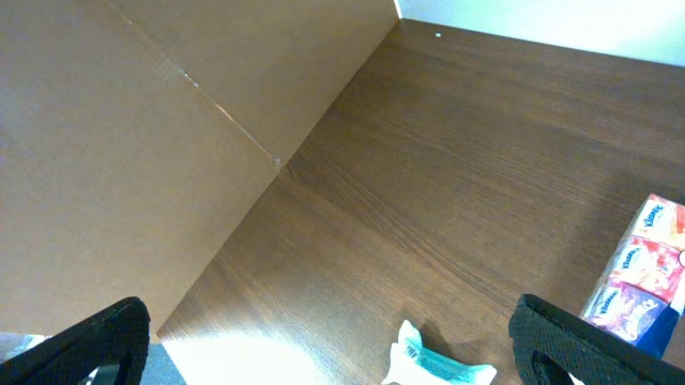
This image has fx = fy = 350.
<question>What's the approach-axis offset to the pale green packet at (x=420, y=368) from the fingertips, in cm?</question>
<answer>20.3 centimeters.</answer>
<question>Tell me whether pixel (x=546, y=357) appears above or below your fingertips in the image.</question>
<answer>Below.</answer>
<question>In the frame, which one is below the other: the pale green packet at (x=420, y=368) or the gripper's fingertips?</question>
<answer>The pale green packet at (x=420, y=368).</answer>
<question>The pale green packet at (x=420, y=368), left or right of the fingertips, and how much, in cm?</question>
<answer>9.0 centimeters to the right.</answer>
